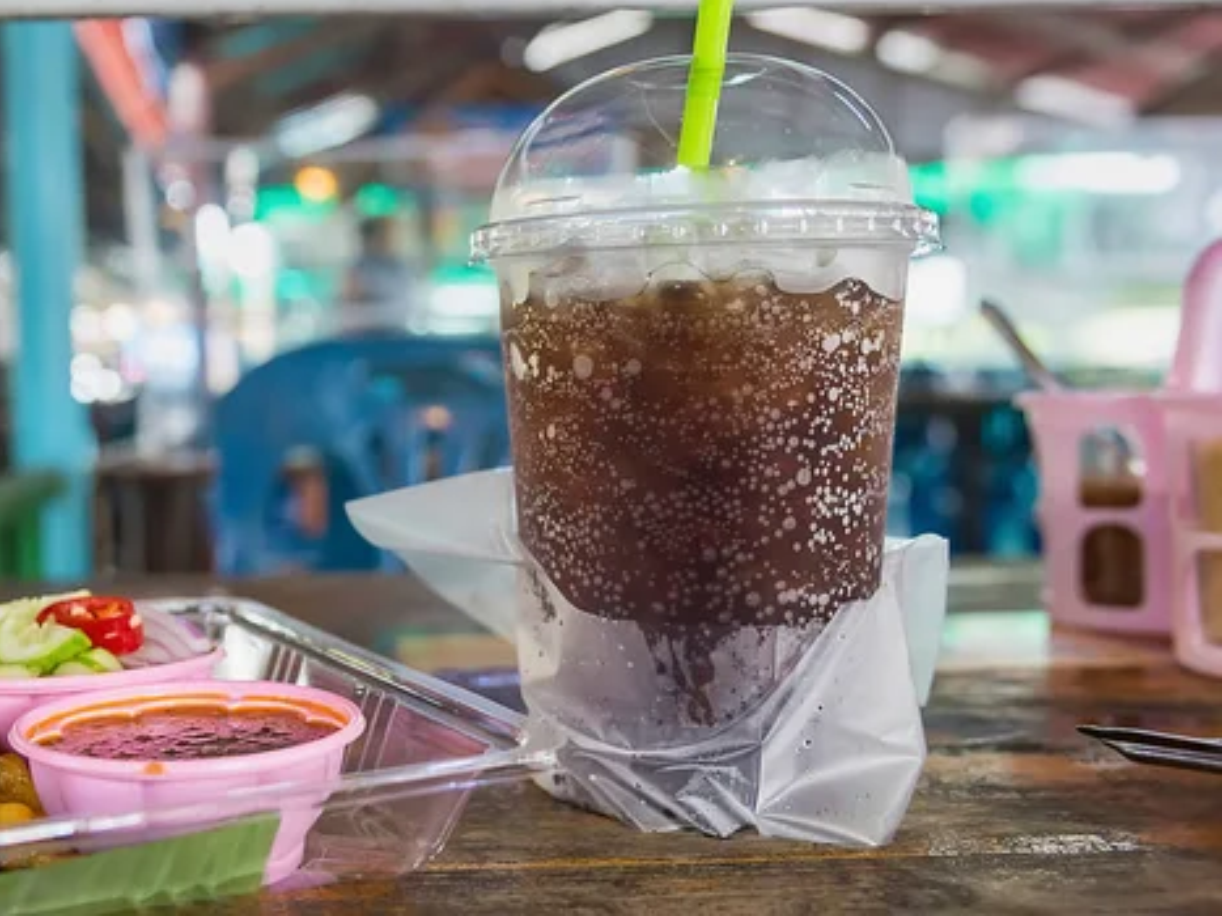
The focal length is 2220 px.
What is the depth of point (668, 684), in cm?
48.6
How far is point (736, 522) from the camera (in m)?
0.479
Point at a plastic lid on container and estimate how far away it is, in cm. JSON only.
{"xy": [744, 187], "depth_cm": 47.9}
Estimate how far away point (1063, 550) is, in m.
0.725
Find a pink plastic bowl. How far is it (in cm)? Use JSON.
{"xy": [197, 773], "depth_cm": 44.1}
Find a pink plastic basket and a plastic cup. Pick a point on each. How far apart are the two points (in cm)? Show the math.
Pink plastic basket: pixel (1097, 522), depth ≈ 71.2 cm
Plastic cup: pixel (694, 386), depth ≈ 47.7 cm
Gap in the image plane ≈ 16.2 cm
Depth gap = 71.2 − 47.7 = 23.5 cm
Straight-line distance = √(gap in the image plane² + depth gap²) = √(16.2² + 23.5²) = 28.5 cm
